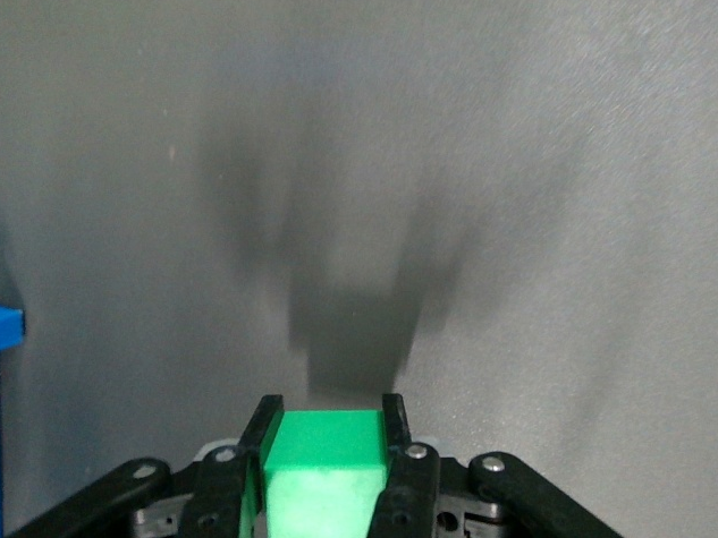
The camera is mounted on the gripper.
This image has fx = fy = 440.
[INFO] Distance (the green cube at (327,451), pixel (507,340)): 84 millimeters
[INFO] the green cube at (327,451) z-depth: 122 millimeters
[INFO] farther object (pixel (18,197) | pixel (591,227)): pixel (18,197)
